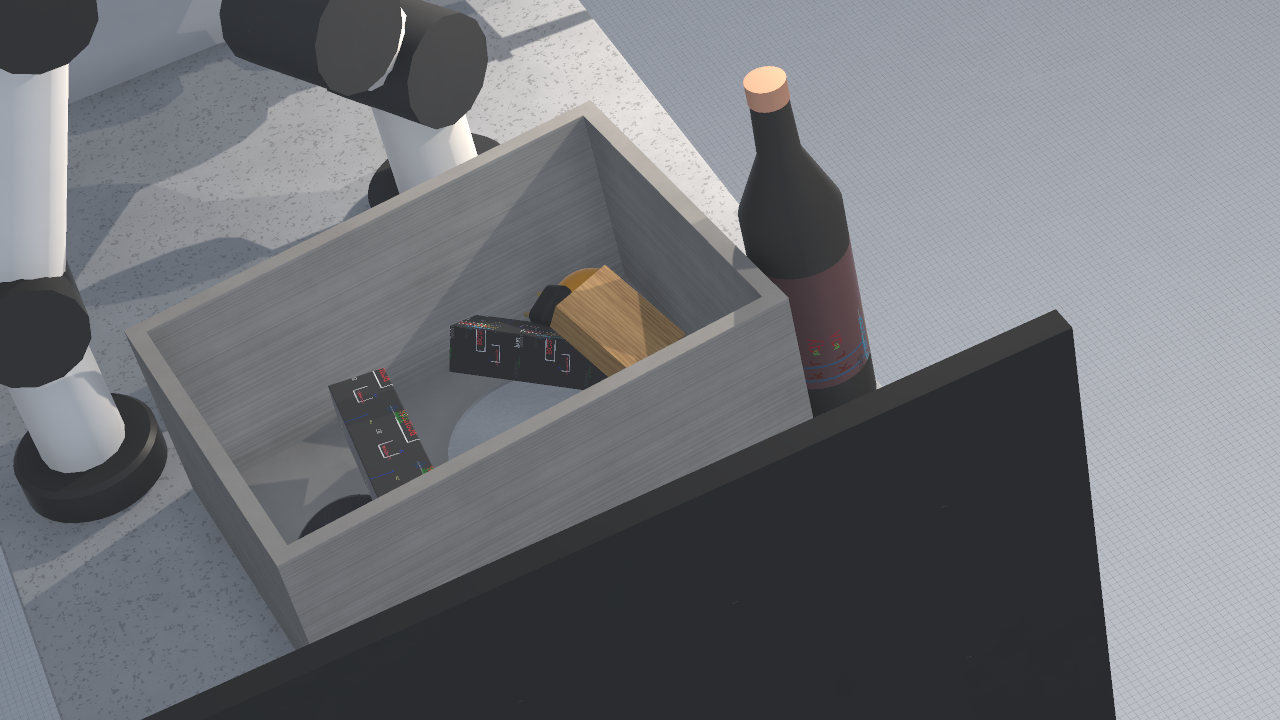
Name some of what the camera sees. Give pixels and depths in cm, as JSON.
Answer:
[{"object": "box", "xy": [378, 432], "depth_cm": 193.3}, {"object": "bottle", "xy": [804, 247], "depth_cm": 189.1}]

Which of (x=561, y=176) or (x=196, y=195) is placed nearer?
(x=561, y=176)

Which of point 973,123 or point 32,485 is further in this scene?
point 973,123

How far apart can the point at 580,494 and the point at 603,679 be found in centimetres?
27.1

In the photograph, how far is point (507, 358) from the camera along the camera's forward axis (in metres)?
2.03

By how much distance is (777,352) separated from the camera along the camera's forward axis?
1891mm

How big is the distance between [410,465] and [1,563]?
1634 millimetres

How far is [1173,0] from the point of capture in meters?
3.75

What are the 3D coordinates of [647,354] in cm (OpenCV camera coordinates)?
(0.5, -0.4, 193.6)

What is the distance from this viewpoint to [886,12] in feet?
12.66

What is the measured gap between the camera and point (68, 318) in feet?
6.47

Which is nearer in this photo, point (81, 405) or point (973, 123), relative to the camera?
point (81, 405)

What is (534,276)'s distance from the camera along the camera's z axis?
213.0 cm

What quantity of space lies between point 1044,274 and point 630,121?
46.72 inches

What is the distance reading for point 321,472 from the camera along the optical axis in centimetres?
207.5

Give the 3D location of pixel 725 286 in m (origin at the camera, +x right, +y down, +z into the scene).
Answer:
(0.062, -0.053, 1.941)

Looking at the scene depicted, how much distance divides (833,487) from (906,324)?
1789 millimetres

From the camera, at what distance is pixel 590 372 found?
2004mm
